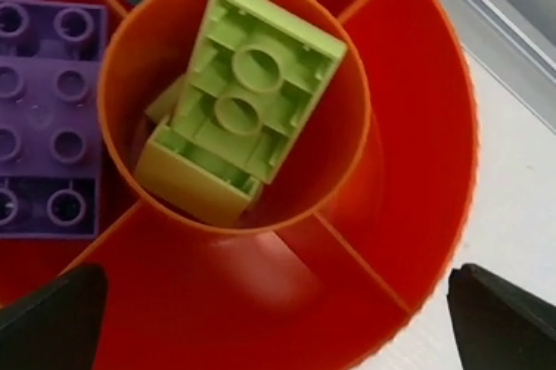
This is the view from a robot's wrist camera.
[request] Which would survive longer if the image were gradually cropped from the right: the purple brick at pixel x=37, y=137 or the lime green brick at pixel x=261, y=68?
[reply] the purple brick
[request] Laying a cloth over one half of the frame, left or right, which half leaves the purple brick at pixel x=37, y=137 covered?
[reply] left
